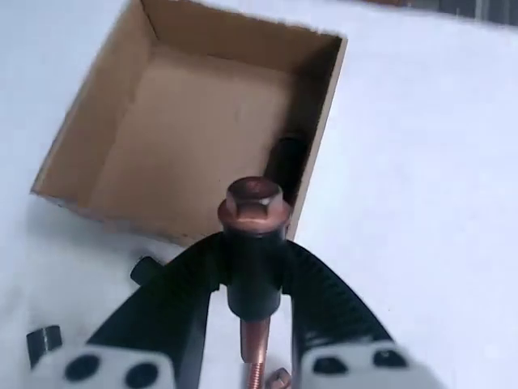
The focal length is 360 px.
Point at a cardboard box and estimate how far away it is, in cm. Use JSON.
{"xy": [195, 88], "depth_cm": 28.6}
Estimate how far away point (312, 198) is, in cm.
25.6
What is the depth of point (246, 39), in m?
0.27
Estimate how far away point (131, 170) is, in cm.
26.4
